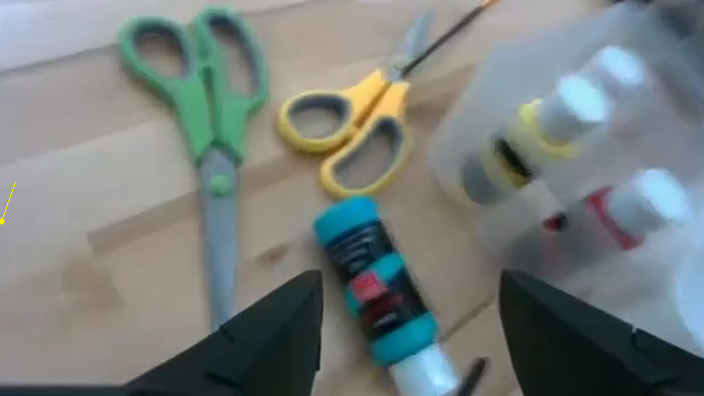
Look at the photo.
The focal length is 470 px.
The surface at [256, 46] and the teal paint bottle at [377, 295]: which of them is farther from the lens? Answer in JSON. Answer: {"answer": "surface at [256, 46]"}
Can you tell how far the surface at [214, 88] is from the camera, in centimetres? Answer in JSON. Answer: {"answer_cm": 26.0}
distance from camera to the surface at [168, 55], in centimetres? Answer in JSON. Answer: {"answer_cm": 26.9}
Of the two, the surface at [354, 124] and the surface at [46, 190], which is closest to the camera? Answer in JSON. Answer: {"answer": "surface at [46, 190]"}
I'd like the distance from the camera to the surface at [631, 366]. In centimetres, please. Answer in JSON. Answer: {"answer_cm": 6.1}
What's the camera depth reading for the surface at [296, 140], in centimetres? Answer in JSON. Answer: {"answer_cm": 26.6}
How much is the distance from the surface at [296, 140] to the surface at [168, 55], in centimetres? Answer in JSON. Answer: {"answer_cm": 8.7}
